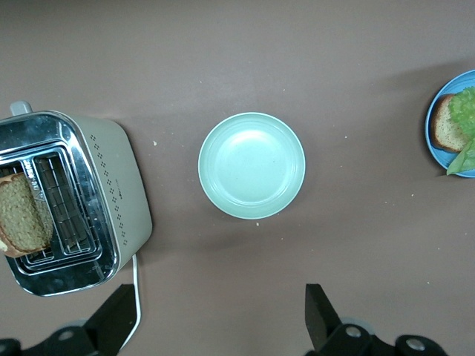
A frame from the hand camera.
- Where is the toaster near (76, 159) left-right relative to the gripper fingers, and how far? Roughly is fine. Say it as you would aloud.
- Left twenty centimetres
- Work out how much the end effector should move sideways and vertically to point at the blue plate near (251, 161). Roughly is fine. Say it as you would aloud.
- Right three centimetres and up seven centimetres
